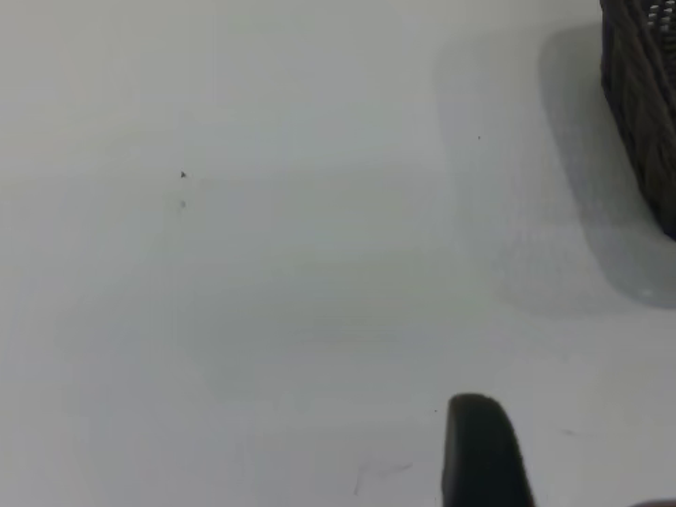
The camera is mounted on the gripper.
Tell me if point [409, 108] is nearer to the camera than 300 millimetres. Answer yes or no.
No.
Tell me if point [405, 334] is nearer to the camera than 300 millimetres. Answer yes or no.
No.
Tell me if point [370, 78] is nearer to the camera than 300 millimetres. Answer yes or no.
No.
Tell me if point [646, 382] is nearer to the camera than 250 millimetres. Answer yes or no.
No.
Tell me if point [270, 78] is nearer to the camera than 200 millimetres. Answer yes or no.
No.
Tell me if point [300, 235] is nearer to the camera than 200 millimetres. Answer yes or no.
No.
